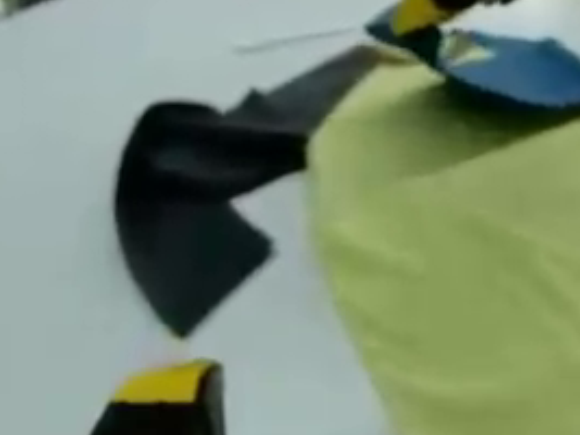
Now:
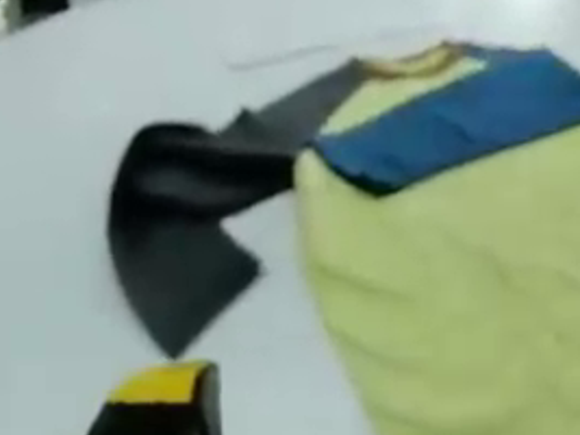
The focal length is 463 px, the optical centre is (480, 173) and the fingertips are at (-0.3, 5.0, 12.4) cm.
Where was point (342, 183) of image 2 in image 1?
[353, 165]
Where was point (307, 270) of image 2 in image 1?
[318, 251]
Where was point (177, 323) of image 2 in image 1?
[186, 303]
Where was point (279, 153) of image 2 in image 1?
[289, 133]
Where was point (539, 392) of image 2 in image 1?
[551, 376]
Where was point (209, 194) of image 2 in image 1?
[218, 173]
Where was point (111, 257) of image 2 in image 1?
[118, 235]
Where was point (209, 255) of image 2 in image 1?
[219, 234]
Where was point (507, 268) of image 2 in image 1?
[516, 253]
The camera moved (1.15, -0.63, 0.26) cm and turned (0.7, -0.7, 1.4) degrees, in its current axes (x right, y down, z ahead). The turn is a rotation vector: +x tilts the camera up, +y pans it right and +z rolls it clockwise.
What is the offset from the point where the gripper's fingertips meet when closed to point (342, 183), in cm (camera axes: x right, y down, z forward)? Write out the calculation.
In image 1: (353, 165)
Lens distortion: small
With the camera's turn undone = (353, 165) rotated by (-0.7, 0.7, -1.4) degrees = (359, 174)
Disparity in x = 359 − 342 = 17 px
Pixels from centre = 359 − 480 = -121 px
Depth = (focal length × move right − pixels from centre × move ahead) ÷ disparity = (463 × 1.15 − (-121) × 0.26) ÷ 17 = (532.45 − (-31.46)) ÷ 17 = 563.91 ÷ 17 = 33.2 cm
Right of the camera ≈ -10.2 cm
Down from the camera ≈ 0.8 cm
Offset = (right, down, depth) − fingertips = (-10.2, 0.8, 33.2) − (-0.3, 5.0, 12.4) = (-9.9, -4.2, 20.8) cm
Would closing now pinch that exact spot? no
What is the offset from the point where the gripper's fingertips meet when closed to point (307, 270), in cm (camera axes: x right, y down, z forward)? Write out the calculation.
In image 1: (318, 251)
Lens distortion: too large to triangulate
Depth ≈ 26.6 cm
Right of the camera ≈ -10.6 cm
Down from the camera ≈ 6.0 cm
Offset = (right, down, depth) − fingertips = (-10.6, 6.0, 26.6) − (-0.3, 5.0, 12.4) = (-10.3, 1.0, 14.2) cm
Would closing now pinch that exact spot? no
